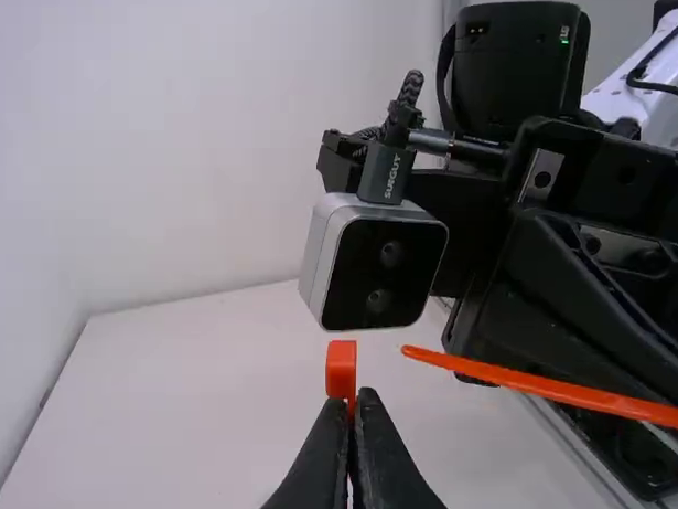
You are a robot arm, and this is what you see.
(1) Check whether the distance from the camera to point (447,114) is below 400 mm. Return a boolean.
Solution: true
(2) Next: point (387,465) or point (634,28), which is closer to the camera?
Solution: point (387,465)
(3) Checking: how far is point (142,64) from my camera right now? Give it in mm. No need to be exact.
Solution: about 737 mm
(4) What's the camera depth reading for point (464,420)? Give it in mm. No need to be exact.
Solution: about 563 mm
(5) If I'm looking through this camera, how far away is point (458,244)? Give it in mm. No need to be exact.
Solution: about 163 mm
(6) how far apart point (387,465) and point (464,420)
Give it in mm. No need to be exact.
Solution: about 559 mm
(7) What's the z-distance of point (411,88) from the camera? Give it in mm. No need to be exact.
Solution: about 130 mm
